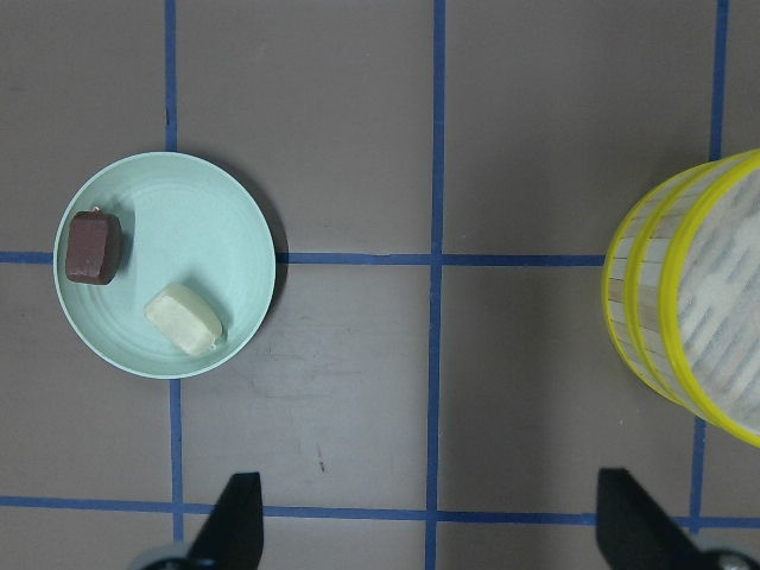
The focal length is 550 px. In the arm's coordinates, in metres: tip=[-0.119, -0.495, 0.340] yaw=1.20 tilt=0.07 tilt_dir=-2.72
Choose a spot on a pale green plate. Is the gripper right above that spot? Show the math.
Pale green plate: at (196, 232)
Going straight down, the gripper lands at: (416, 328)
Error right in the image ≈ -0.199 m
Error up in the image ≈ 0.091 m
Image right, in the arm's axes = (cos(yaw), sin(yaw)) = (cos(1.20), sin(1.20)) = (0.362, 0.932)
Image up, in the arm's axes = (-sin(yaw), cos(yaw)) = (-0.932, 0.362)
Move = error right × image right + error up × image up = -0.199 × (0.362, 0.932) + 0.091 × (-0.932, 0.362) = (-0.157, -0.153) m
Target = tip + move = (-0.119, -0.495) + (-0.157, -0.153) = (-0.276, -0.648) m
Distance to move = √((-0.157)² + (-0.153)²) = 0.219 m
Lined up (within 0.02 m)? 0.219 ≥ 0.02, so no
